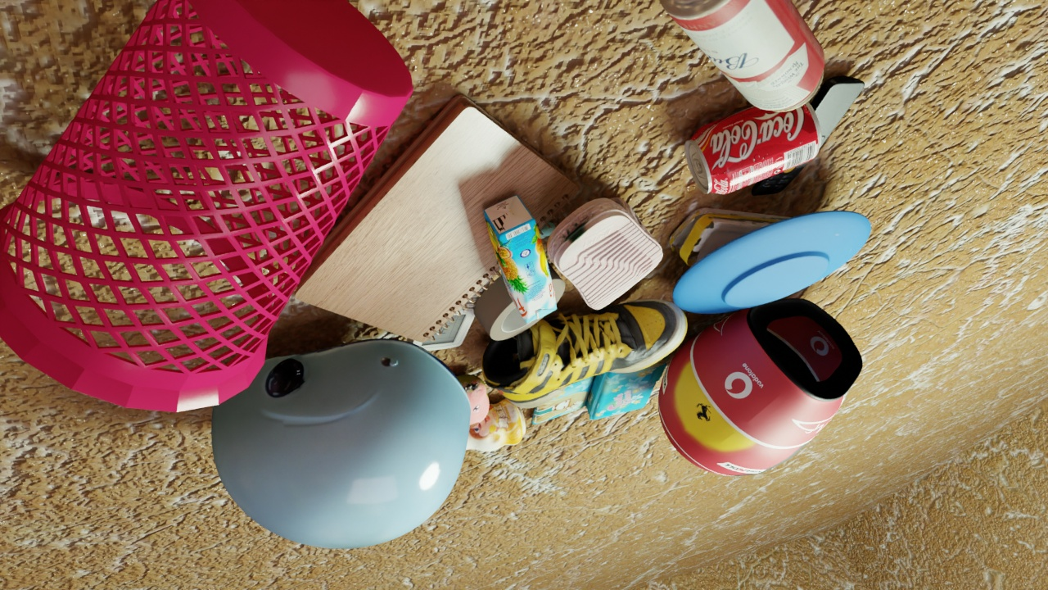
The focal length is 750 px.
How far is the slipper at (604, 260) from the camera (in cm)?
71.8
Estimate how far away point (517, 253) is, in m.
0.639
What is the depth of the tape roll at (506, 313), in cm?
76.7
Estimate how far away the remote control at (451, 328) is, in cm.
76.4
